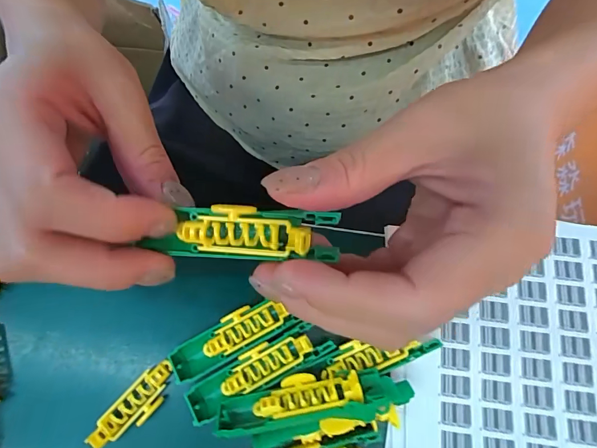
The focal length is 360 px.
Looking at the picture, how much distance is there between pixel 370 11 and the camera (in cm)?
24.3

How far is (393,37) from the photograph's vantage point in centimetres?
27.3

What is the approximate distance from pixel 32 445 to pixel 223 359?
4.28 inches

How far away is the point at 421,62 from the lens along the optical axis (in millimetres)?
287

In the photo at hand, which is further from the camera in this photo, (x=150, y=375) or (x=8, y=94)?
(x=150, y=375)

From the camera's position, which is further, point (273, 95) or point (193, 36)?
point (193, 36)

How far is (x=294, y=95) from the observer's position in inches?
11.71

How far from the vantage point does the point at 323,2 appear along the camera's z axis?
242mm

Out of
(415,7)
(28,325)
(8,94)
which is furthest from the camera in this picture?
(415,7)

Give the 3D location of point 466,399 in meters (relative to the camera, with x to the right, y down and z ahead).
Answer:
(0.083, 0.088, 0.193)

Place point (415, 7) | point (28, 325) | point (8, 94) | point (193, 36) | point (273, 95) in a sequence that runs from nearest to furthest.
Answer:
1. point (8, 94)
2. point (28, 325)
3. point (415, 7)
4. point (273, 95)
5. point (193, 36)

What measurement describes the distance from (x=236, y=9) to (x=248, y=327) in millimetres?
213

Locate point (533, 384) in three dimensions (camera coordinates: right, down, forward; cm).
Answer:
(11.7, 8.1, 19.8)

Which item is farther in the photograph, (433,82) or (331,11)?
(433,82)

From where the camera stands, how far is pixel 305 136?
32.1 cm

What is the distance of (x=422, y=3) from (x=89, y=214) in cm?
23.8

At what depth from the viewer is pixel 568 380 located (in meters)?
0.199

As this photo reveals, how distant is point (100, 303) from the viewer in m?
0.195

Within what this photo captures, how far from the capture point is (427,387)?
194 mm

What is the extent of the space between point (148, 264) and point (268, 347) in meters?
0.085

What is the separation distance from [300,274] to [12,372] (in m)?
0.188

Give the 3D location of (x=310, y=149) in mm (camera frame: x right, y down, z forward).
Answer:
(9, -69, 333)

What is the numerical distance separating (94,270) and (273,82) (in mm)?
230
